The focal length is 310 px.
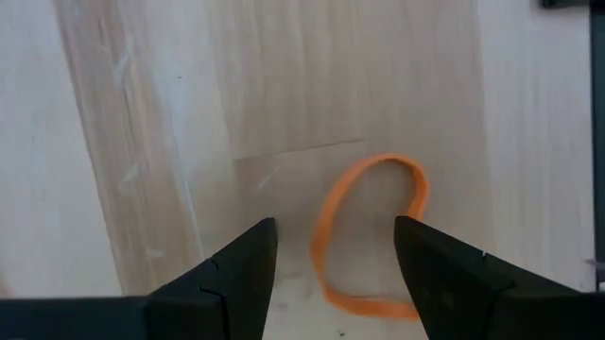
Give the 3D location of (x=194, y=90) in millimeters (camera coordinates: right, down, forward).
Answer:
(-38, -28, 105)

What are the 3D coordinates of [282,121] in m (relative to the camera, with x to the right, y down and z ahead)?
(-0.008, -0.018, 0.109)

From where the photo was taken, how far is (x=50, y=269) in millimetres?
106

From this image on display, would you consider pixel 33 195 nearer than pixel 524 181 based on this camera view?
Yes

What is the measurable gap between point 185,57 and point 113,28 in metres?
0.024

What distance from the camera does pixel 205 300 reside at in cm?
5.4

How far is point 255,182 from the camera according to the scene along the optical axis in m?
0.110

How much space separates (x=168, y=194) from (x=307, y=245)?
0.053 metres

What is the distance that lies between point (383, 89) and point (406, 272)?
64 millimetres

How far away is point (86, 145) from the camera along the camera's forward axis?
103 millimetres

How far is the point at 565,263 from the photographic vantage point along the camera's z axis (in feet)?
0.424

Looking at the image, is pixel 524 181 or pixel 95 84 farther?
pixel 524 181

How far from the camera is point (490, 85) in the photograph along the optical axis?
11.6 centimetres

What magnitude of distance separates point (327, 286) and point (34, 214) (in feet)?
0.346

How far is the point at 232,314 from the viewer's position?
0.062 metres

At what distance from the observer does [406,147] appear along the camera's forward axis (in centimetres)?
11.6

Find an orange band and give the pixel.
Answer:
(368,235)
